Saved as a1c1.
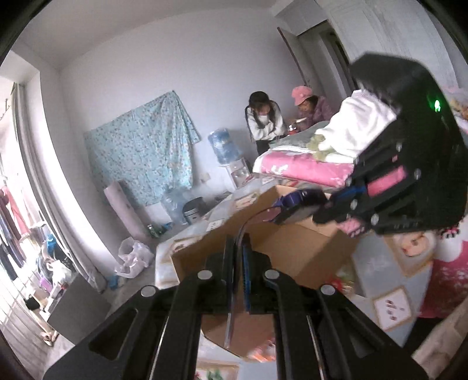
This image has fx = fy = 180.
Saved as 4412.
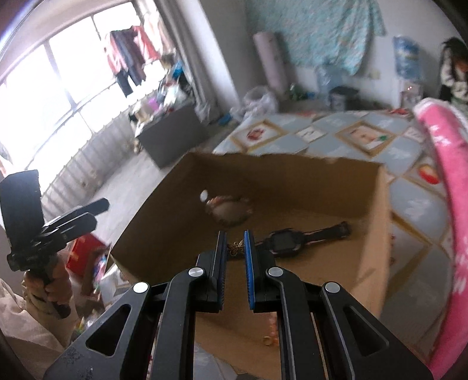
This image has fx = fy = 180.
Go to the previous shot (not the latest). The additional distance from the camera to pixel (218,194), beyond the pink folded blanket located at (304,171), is one hundred fifty-nine centimetres.
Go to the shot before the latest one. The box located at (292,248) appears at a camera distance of thirty-six centimetres.
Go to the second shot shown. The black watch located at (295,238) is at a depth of twenty-three centimetres.
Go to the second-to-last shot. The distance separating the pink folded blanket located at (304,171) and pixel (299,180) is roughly nine centimetres.
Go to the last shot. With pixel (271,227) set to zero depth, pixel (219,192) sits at eight centimetres.
